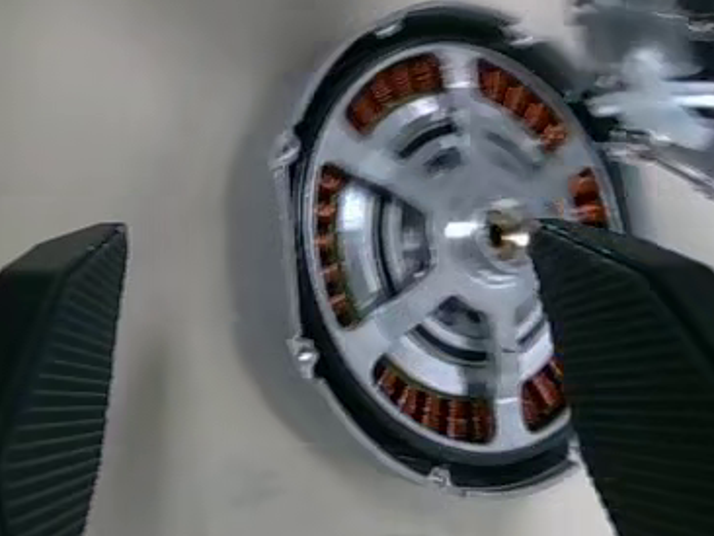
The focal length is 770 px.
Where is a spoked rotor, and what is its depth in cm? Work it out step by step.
Location: (447, 283)
Endpoints: (389, 464), (489, 13)
Size in pixels = sqrt((489 - 389)**2 + (464 - 13)**2) = 462 px
Actual size ~ 9.6 cm
Distance from the camera = focal length * actual size / size in pixels = 770 * 9.6 / 462 = 16.0 cm
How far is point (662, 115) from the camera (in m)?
0.151
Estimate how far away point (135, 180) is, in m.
0.149
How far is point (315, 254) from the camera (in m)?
0.141
